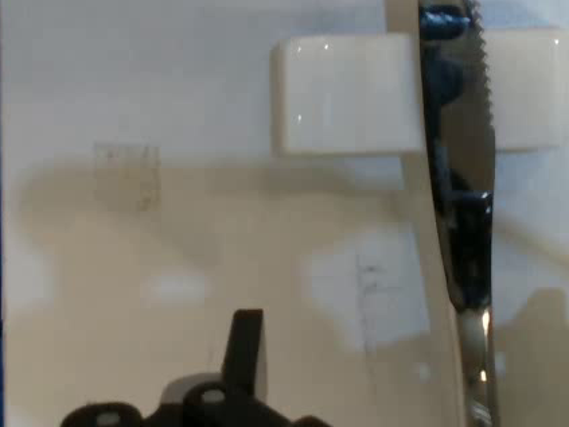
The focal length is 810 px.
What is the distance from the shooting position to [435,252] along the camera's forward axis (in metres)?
0.23

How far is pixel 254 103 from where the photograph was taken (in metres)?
0.23

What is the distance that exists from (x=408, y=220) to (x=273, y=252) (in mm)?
40

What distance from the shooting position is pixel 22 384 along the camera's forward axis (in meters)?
0.25

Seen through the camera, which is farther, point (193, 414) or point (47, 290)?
point (47, 290)

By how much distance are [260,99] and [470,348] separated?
0.09 meters

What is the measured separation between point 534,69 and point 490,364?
0.08m

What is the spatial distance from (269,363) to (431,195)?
0.222 feet

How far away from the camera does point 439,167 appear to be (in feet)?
0.70

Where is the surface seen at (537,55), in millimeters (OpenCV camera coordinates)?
(64, -40, 207)

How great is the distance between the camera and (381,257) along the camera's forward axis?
0.23 meters

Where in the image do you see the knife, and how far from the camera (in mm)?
(459, 205), 215 mm

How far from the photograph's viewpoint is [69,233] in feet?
0.79

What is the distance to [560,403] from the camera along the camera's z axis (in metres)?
0.23

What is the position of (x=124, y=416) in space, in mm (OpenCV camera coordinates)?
(-24, 30, 122)

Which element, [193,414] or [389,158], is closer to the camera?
[193,414]

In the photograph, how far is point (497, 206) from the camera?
229 mm
